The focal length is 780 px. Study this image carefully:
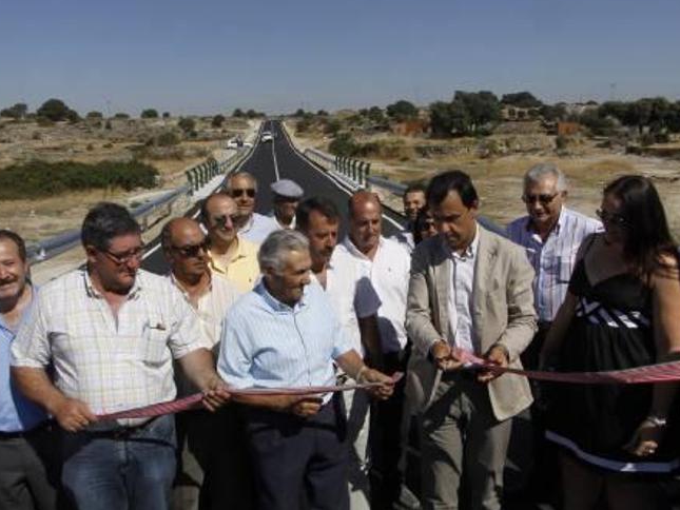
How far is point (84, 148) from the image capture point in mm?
78343

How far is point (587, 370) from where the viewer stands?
12.1 feet

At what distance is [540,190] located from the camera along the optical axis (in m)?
5.18

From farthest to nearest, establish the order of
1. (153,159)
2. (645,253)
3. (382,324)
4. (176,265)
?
1. (153,159)
2. (382,324)
3. (176,265)
4. (645,253)

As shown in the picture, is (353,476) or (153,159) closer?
(353,476)

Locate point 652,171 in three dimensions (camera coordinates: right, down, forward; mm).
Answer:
(15256, -4098, 38472)

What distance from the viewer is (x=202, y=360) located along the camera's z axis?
371cm

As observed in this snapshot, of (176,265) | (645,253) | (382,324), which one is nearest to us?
(645,253)

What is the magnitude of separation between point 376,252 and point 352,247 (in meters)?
0.16

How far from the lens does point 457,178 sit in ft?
13.2

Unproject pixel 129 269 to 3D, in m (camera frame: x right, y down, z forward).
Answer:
(-0.93, 0.06, 3.44)

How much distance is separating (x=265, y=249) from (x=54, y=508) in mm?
1629

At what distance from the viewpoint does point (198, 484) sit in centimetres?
419

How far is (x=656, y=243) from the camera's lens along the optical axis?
347 cm

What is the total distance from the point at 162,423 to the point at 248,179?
3500 millimetres

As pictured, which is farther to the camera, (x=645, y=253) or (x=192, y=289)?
(x=192, y=289)

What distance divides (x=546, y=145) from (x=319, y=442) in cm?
6399

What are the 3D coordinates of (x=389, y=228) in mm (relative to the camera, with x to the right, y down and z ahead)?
(1015, -551, 16060)

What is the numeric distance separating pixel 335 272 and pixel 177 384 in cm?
111

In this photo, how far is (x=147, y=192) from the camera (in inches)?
1246

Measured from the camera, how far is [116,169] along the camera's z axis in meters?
36.4

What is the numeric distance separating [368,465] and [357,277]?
1.12 meters

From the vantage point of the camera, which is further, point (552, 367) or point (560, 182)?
point (560, 182)
